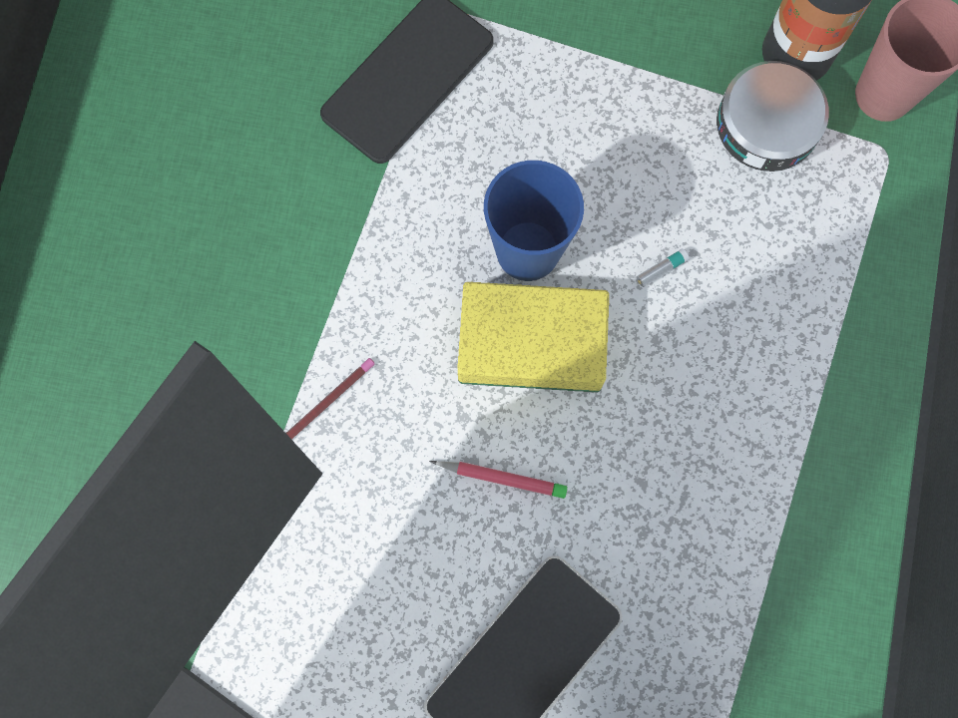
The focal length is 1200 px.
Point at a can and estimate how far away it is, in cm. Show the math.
Position in the image: (772, 116)
Opposite edges: (747, 166), (797, 67)
Apparent span = √((797 − 747)² + (166 − 67)²) = 111 px
Physical span ≈ 8.8 cm
Distance from the camera = focal length × physical span / apparent span = 1200 × 8.8 / 111 = 95.1 cm
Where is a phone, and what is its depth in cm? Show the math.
Position in the image: (529, 648)
Opposite edges: (486, 629), (562, 694)
Apparent span = √((562 − 486)² + (694 − 629)²) = 100 px
Physical span ≈ 7.2 cm
Distance from the camera = focal length × physical span / apparent span = 1200 × 7.2 / 100 = 86.4 cm
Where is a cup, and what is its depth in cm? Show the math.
Position in the image: (532, 216)
Opposite edges: (519, 161), (552, 269)
Apparent span = √((552 − 519)² + (269 − 161)²) = 113 px
Physical span ≈ 8.6 cm
Distance from the camera = focal length × physical span / apparent span = 1200 × 8.6 / 113 = 91.3 cm
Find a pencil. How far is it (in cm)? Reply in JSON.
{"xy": [330, 398], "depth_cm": 93.2}
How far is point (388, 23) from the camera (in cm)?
101.3
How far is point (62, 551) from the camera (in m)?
0.444
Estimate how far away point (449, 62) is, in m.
0.996
